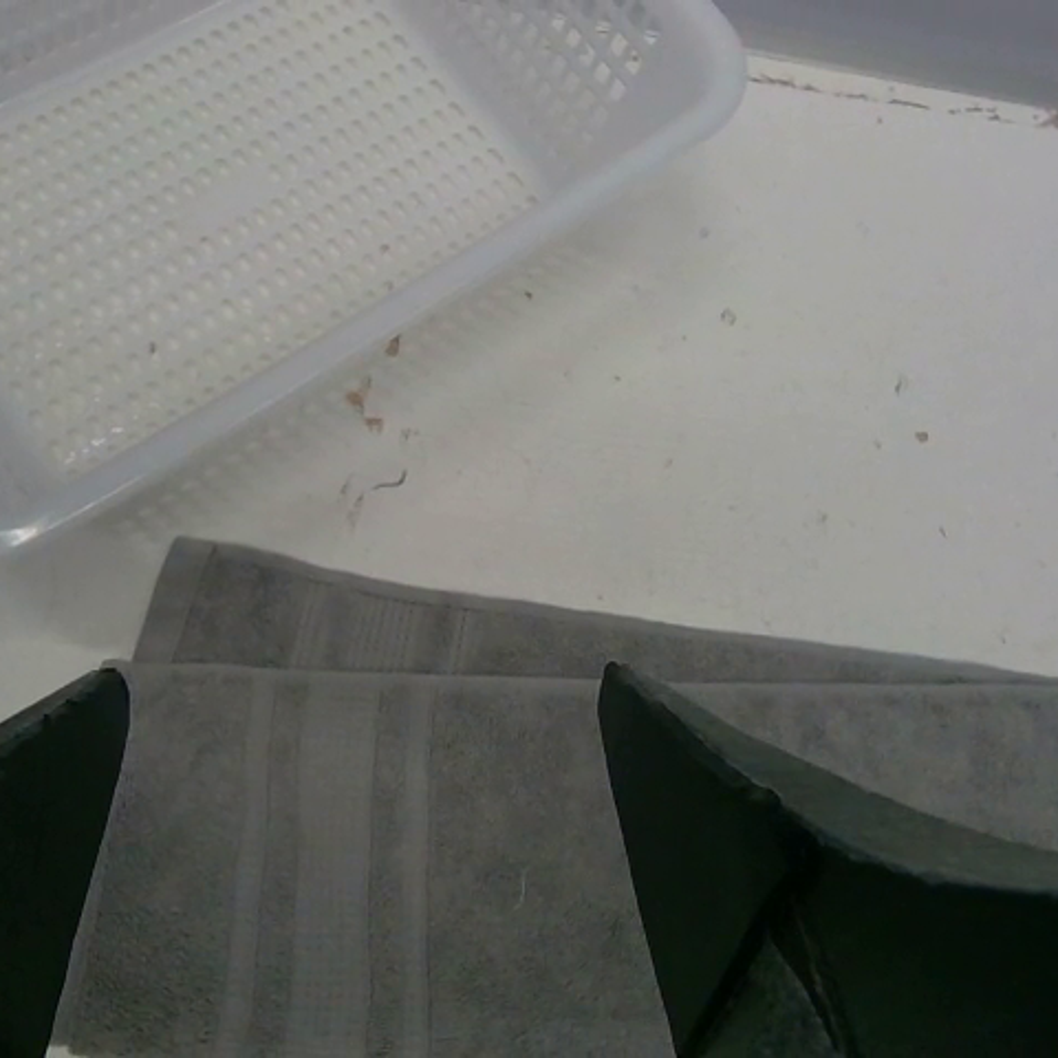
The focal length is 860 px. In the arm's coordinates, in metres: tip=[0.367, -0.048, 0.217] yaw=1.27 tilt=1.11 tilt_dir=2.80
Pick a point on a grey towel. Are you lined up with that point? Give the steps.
Grey towel: pixel (362, 858)
Where the gripper would land if lowered straight down: (343, 731)
Error right in the image ~ 0.008 m
Error up in the image ~ -0.048 m
Image right, in the arm's axes = (cos(yaw), sin(yaw)) = (cos(1.27), sin(1.27)) = (0.296, 0.955)
Image up, in the arm's axes = (-sin(yaw), cos(yaw)) = (-0.955, 0.296)
Move = error right * image right + error up * image up = 0.008 * (0.296, 0.955) + (-0.048) * (-0.955, 0.296) = (0.048, -0.007) m
Target = tip + move = (0.367, -0.048) + (0.048, -0.007) = (0.415, -0.055) m
Length of the move = sqrt(0.048**2 + (-0.007)**2) = 0.049 m
Lined up (within 0.02 m)? 0.049 >= 0.02, so no
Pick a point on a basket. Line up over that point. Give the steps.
Basket: pixel (29, 243)
Where the gripper would land if lowered straight down: (343, 731)
Error right in the image ~ -0.144 m
Error up in the image ~ 0.210 m
Image right, in the arm's axes = (cos(yaw), sin(yaw)) = (cos(1.27), sin(1.27)) = (0.296, 0.955)
Image up, in the arm's axes = (-sin(yaw), cos(yaw)) = (-0.955, 0.296)
Move = error right * image right + error up * image up = -0.144 * (0.296, 0.955) + 0.210 * (-0.955, 0.296) = (-0.243, -0.075) m
Target = tip + move = (0.367, -0.048) + (-0.243, -0.075) = (0.124, -0.123) m
Length of the move = sqrt((-0.243)**2 + (-0.075)**2) = 0.254 m
Already lined up (within 0.02 m)? 0.254 >= 0.02, so no
